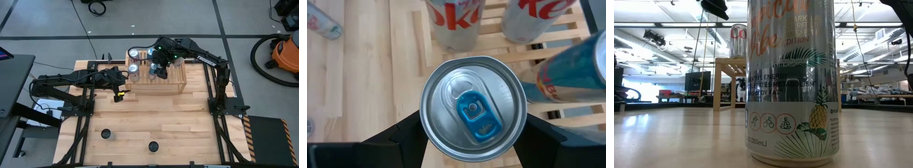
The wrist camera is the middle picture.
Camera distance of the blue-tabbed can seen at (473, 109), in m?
0.079 meters

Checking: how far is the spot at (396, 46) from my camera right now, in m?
0.424 meters

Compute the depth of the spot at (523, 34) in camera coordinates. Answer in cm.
20.7 centimeters

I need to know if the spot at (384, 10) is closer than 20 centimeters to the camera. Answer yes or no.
no

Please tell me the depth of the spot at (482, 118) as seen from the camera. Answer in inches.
3.0 inches

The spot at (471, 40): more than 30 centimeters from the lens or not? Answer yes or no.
no

